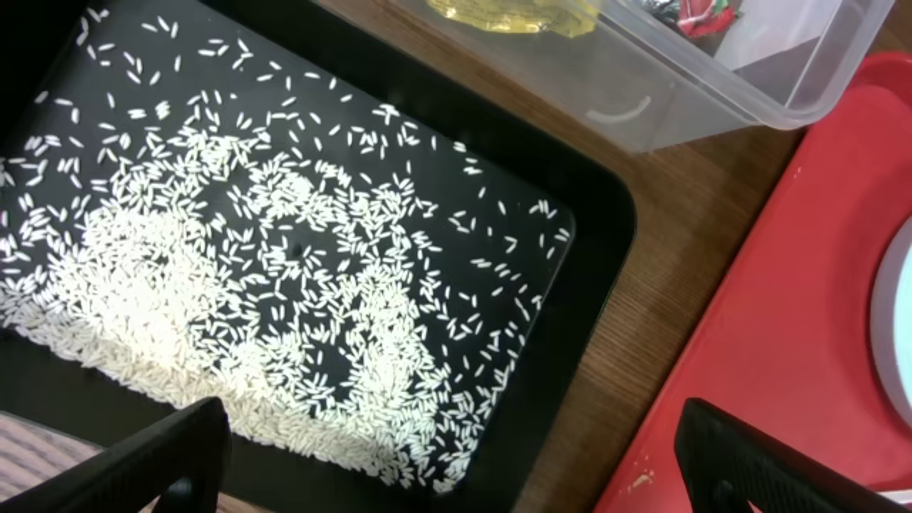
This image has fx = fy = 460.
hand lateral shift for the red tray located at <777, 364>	Right by 7 in
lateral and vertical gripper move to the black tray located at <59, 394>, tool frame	Left by 6 in, down by 2 in
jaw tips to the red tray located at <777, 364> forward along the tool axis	6 in
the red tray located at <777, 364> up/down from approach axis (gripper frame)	Down by 4 in
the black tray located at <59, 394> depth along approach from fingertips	3 in
